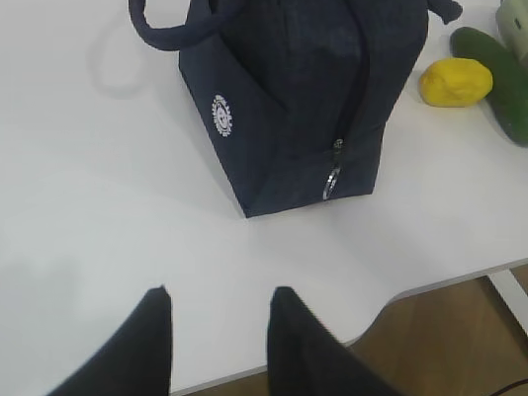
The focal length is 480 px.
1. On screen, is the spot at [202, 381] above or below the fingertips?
Below
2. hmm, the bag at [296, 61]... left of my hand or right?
Right
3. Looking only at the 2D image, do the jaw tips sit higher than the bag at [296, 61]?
No
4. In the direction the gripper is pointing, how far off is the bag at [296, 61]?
About 23 centimetres
